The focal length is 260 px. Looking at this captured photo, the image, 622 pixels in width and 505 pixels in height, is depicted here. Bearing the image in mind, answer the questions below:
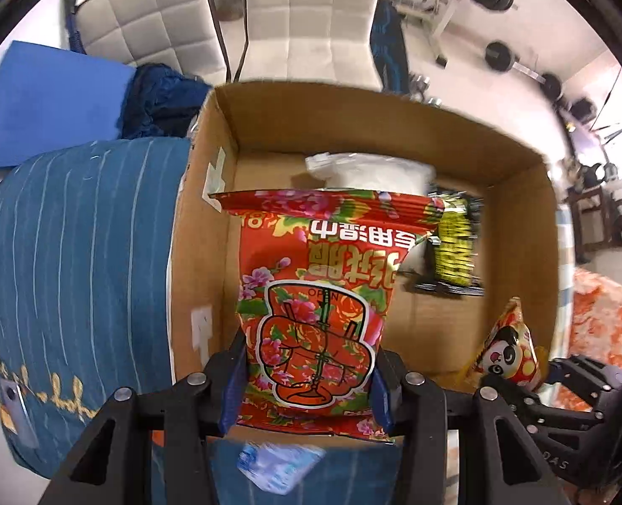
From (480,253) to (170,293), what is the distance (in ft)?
1.049

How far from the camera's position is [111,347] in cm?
22.4

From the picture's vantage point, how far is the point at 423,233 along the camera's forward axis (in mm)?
89

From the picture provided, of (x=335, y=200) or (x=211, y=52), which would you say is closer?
(x=335, y=200)

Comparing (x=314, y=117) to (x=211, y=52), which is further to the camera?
(x=211, y=52)

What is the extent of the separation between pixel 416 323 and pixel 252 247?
0.229 metres

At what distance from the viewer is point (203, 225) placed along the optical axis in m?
0.181

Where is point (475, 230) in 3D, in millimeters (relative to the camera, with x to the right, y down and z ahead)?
(193, -27, 258)

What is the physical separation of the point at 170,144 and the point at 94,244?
15.5 centimetres

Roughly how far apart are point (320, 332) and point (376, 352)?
2.2 cm

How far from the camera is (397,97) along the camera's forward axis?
16.4cm

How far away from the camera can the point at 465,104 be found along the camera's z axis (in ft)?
3.641

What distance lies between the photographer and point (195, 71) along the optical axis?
1.843 ft

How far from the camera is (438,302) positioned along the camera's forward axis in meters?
0.262

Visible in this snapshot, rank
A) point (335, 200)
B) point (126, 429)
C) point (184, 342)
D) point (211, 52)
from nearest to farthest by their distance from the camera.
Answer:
1. point (126, 429)
2. point (335, 200)
3. point (184, 342)
4. point (211, 52)

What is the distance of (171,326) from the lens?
0.446 feet

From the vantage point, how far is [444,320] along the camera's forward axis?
262mm

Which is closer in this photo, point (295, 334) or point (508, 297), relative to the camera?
point (295, 334)

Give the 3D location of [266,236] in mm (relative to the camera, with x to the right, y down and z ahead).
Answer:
(-16, -6, 90)

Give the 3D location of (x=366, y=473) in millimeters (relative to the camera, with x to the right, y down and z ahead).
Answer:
(74, 285, 238)

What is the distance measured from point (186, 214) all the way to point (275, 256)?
0.312 ft

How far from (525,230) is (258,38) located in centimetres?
87.6

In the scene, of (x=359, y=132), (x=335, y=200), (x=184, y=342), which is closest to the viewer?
(x=335, y=200)
